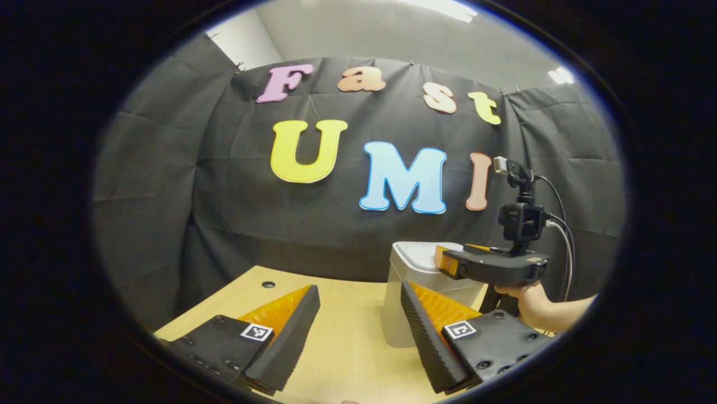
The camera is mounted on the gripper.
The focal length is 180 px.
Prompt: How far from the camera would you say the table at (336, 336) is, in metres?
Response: 0.389

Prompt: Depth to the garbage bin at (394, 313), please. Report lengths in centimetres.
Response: 36.7

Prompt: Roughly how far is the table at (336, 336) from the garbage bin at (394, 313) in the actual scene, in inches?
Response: 7.8

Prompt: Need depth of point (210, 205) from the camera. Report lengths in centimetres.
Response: 74.7

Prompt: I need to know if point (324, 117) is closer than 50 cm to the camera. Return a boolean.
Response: false

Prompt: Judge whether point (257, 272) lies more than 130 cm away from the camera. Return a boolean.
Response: false

